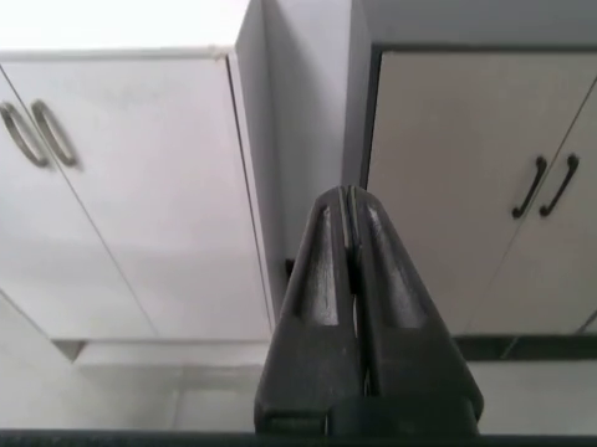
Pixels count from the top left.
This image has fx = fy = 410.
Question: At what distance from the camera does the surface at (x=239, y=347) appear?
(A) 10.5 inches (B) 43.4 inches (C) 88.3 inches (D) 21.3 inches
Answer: (B) 43.4 inches

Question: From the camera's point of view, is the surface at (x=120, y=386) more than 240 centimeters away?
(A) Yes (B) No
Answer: (B) No

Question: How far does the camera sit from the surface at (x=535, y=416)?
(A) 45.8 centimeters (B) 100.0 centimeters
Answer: (B) 100.0 centimeters

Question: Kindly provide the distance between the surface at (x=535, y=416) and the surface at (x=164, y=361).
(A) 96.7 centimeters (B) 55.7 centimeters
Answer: (A) 96.7 centimeters

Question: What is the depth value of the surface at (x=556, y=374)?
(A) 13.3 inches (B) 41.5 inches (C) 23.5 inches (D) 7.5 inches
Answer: (B) 41.5 inches

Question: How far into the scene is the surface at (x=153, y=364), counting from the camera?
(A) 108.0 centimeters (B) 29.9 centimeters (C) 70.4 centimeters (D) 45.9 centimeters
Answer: (A) 108.0 centimeters

